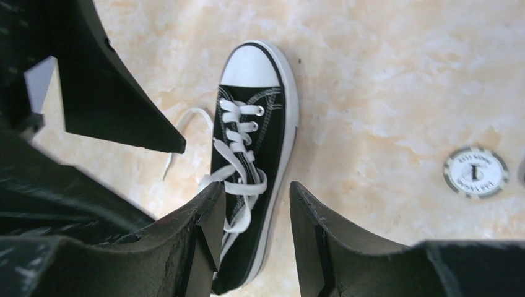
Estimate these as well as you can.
What advance is still needed to bring the fingertips level with the sneaker at (254, 125)? Report lengths in cm. Roughly is fine. Answer in a sentence. The approach-axis offset between the TCP and the sneaker at (254, 125) is 11 centimetres.
Looking at this frame, how far are the fingertips from the round grey-and-white token at (475, 167)? Report lengths in cm. Roughly is fine. Answer in a sentence. Distance from the claw tips to the round grey-and-white token at (475, 167) is estimated at 18 centimetres.
